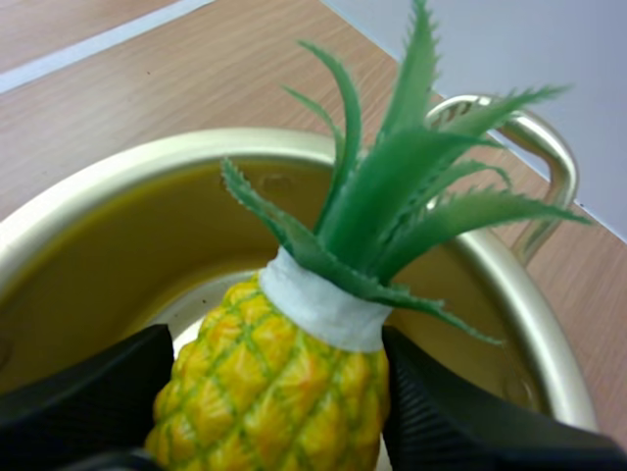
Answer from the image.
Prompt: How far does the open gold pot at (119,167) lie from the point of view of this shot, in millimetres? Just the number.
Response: 106

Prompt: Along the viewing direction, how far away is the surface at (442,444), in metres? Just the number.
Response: 0.066

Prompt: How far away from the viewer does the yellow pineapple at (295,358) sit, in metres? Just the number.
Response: 0.079

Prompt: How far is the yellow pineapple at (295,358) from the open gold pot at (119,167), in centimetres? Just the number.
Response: 7.4

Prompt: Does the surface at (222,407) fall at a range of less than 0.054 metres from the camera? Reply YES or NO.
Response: NO.

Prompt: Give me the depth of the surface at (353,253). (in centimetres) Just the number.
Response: 8.6

